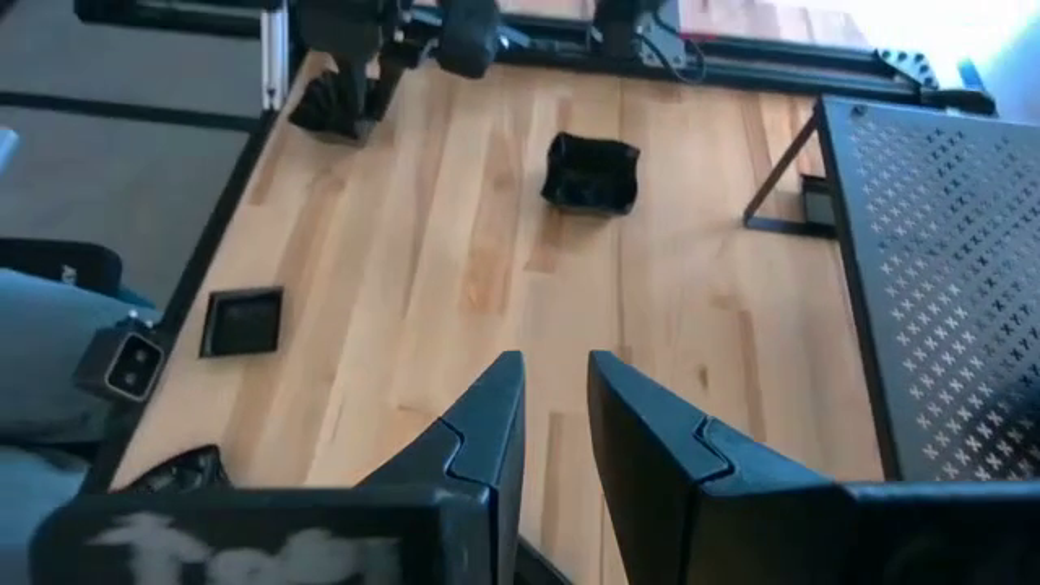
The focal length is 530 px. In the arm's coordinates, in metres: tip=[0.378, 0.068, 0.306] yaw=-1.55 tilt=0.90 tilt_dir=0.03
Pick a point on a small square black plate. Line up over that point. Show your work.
Small square black plate: at (244, 311)
Where the gripper would land: (537, 543)
Error right in the picture: about -0.249 m
Error up in the picture: about 0.178 m
Picture right, in the arm's axes = (cos(yaw), sin(yaw)) = (cos(-1.55), sin(-1.55)) = (0.021, -1.000)
Picture up, in the arm's axes = (-sin(yaw), cos(yaw)) = (1.000, 0.021)
Move = error right * picture right + error up * picture up = -0.249 * (0.021, -1.000) + 0.178 * (1.000, 0.021) = (0.173, 0.253) m
Target = tip + move = (0.378, 0.068) + (0.173, 0.253) = (0.551, 0.321) m
Length of the move = sqrt(0.173^2 + 0.253^2) = 0.306 m
Lined up before moving (within 0.02 m)? 0.306 >= 0.02, so no
